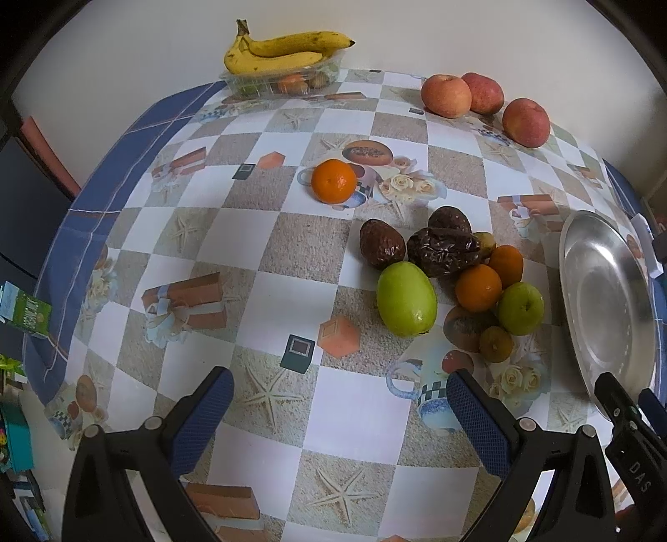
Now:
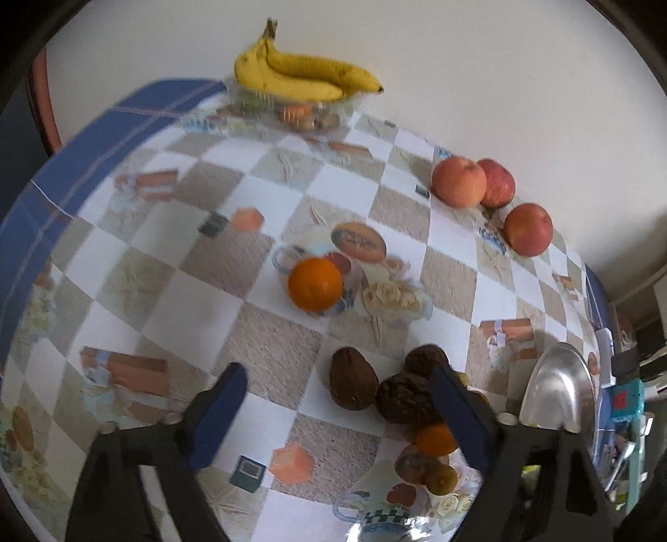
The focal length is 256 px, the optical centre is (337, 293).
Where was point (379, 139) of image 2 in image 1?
[369, 84]
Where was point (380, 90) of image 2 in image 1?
[352, 43]
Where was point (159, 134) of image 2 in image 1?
[179, 132]
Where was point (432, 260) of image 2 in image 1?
[436, 155]
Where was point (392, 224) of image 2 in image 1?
[392, 135]
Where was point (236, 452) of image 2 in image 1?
[285, 333]
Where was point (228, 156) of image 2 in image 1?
[243, 126]
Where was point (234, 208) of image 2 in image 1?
[258, 156]
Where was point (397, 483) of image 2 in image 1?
[450, 349]
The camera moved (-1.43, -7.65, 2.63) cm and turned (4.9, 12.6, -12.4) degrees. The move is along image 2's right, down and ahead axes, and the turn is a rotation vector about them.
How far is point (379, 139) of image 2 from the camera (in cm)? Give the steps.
Same point in image 1: (369, 84)
Lens distortion: too large to triangulate
Depth by eye ≈ 33.1 cm
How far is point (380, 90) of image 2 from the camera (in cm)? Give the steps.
Same point in image 1: (352, 43)
Lens distortion: too large to triangulate
Depth by eye ≈ 24.9 cm
